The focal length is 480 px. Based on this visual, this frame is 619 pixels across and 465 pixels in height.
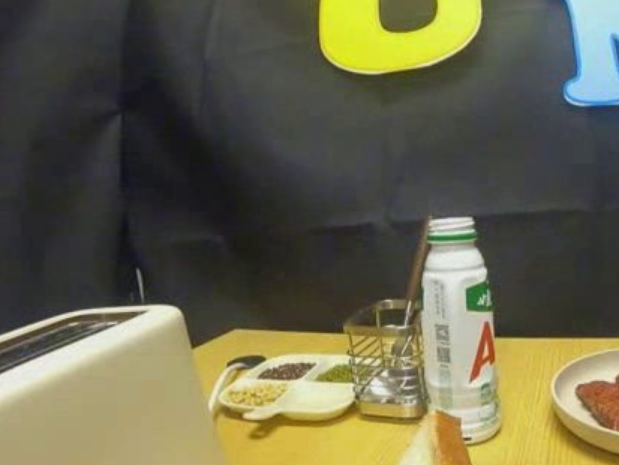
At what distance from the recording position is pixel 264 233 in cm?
80.5

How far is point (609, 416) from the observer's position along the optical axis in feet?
1.010

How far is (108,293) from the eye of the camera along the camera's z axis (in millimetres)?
883

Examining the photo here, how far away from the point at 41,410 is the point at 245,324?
0.681 m

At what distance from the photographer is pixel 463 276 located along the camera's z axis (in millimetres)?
342

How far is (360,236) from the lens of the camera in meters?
0.730

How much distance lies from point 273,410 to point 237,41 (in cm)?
72.5

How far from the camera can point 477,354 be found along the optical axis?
1.127ft

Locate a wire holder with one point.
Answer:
(385,356)

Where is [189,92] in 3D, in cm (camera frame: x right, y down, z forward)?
(-24.3, -30.8, 87.2)

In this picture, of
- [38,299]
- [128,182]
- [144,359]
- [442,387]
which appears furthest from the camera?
[128,182]

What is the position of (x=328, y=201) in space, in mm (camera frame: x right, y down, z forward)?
(29, -55, 751)

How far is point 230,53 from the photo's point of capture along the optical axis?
836 millimetres

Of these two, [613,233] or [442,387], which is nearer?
[442,387]

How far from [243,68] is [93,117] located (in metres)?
0.325

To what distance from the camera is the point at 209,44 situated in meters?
0.858

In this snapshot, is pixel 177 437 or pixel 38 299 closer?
pixel 177 437

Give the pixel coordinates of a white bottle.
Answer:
[462,335]

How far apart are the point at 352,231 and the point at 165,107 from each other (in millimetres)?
489
